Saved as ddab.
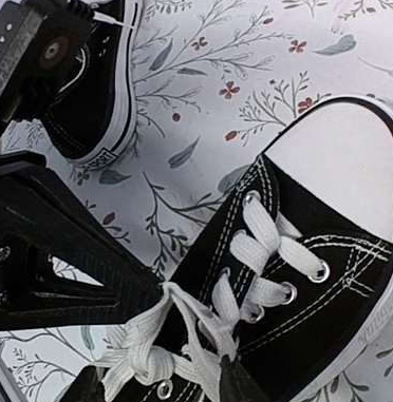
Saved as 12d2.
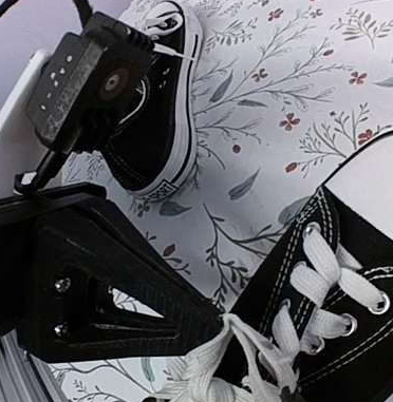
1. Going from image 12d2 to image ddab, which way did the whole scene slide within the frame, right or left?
left
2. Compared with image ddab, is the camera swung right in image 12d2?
no
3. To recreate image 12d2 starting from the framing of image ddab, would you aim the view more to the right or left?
left
